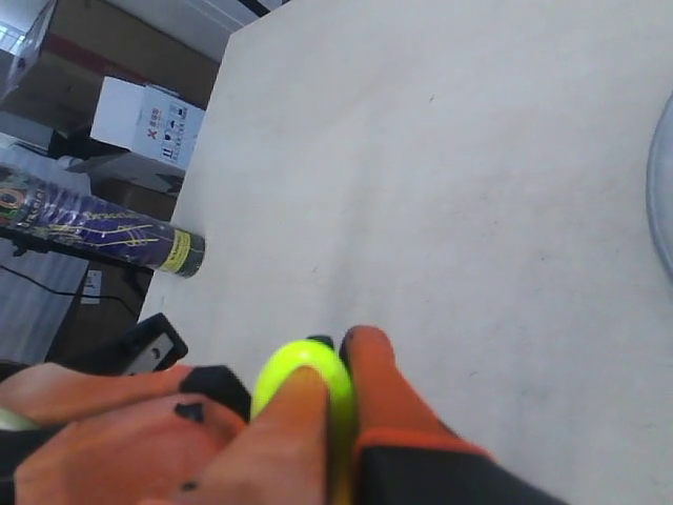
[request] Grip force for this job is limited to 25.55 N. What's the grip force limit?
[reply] 25.55 N
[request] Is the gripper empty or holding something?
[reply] Holding something
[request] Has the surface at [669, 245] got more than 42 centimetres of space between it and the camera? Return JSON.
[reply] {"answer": false}
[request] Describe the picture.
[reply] An orange and black gripper holds a bright yellow-green object over a pale table, with a purple tube and boxes at the left and part of a clear round object at the right edge.
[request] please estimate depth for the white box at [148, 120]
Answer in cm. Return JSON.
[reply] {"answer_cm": 162.2}
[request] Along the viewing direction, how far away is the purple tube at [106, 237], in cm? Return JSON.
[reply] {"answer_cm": 62.5}
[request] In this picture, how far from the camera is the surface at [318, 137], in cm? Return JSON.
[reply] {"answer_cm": 60.2}
